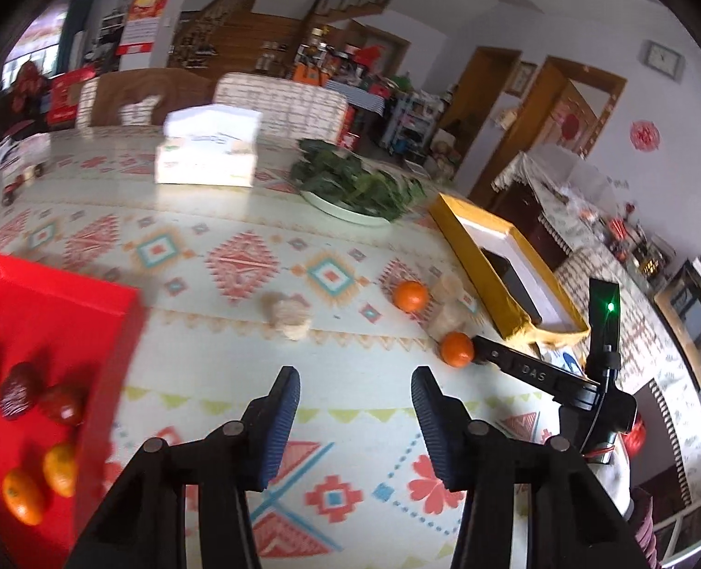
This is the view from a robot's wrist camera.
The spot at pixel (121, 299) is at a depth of 16 centimetres.
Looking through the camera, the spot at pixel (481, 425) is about 8 centimetres away.
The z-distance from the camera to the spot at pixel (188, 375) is 17 centimetres.
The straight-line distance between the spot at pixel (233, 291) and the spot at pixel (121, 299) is 10 centimetres.
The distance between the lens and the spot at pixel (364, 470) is 16 centimetres.
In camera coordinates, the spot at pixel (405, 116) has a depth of 336 centimetres.
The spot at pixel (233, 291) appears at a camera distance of 24 centimetres.
